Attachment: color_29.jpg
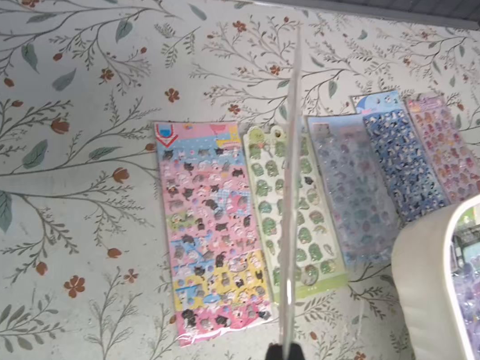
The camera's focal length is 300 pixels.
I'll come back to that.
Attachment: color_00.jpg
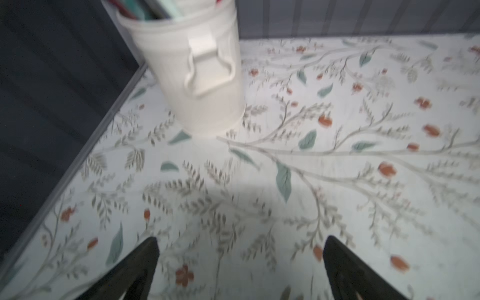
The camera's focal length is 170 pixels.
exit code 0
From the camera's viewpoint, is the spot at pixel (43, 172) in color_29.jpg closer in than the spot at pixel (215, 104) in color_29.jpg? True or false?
true
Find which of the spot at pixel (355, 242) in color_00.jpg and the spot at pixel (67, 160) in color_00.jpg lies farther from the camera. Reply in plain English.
The spot at pixel (67, 160) in color_00.jpg, I'd say.
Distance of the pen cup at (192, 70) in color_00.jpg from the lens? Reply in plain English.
5.0 inches.
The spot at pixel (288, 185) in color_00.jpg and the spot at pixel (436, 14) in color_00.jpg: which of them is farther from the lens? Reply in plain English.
The spot at pixel (436, 14) in color_00.jpg is the farther one.
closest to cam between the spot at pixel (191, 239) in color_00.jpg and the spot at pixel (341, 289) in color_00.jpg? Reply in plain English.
The spot at pixel (341, 289) in color_00.jpg.
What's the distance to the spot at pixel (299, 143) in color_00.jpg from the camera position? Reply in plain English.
Around 7.3 inches.
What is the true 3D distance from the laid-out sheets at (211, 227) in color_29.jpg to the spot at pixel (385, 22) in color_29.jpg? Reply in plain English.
It's about 18.4 inches.
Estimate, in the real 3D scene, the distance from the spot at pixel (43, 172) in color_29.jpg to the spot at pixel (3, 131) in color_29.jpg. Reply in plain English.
Straight line: 2.1 inches.
